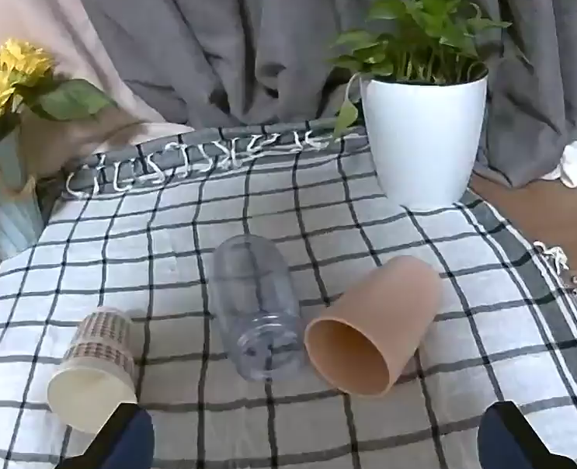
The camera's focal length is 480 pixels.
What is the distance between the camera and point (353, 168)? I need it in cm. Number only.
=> 63.1
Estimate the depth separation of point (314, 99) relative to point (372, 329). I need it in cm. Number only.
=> 32.4
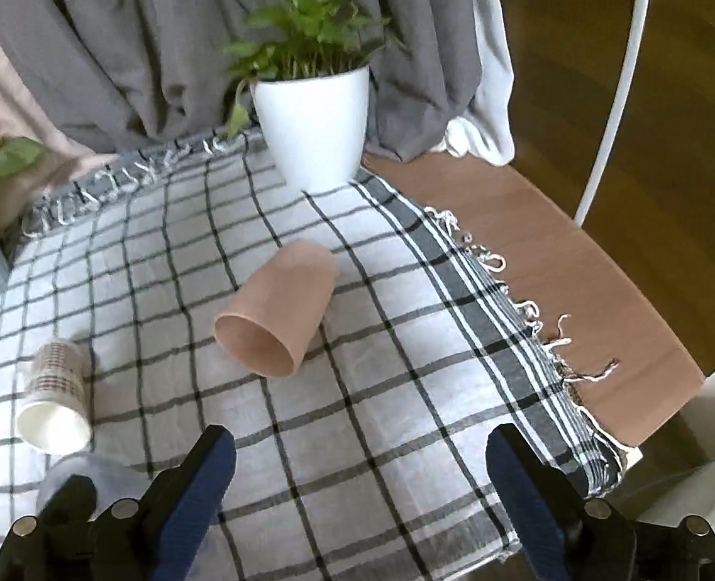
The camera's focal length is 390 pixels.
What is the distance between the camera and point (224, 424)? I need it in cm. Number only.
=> 27.9
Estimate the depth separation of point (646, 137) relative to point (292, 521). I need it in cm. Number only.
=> 6.4
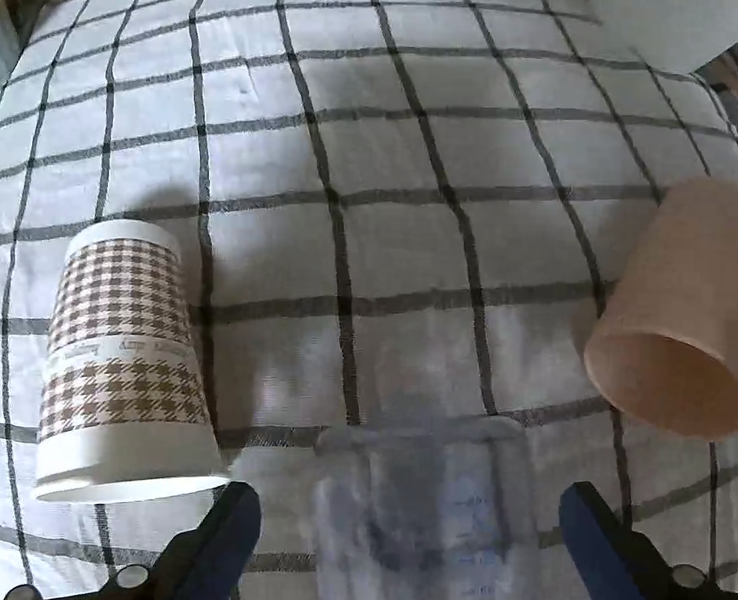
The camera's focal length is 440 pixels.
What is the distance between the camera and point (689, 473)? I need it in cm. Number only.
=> 15.9
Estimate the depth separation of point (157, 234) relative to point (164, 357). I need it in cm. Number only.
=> 2.4
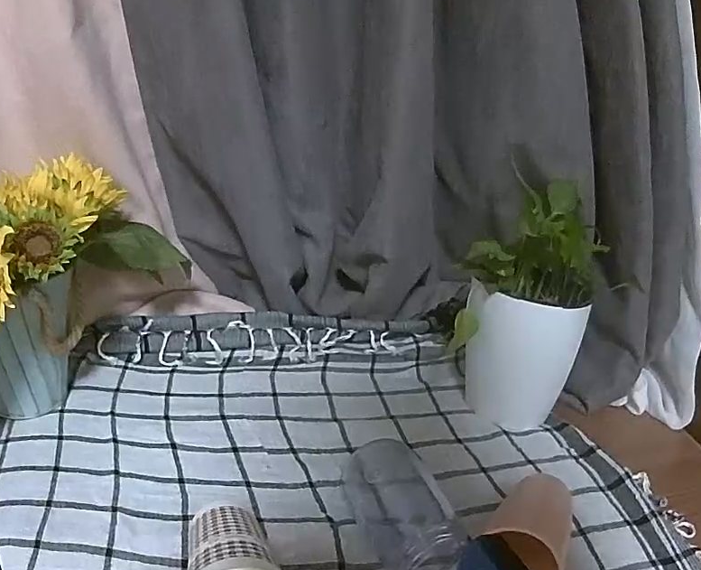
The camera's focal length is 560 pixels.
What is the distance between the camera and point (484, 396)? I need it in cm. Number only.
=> 61.5
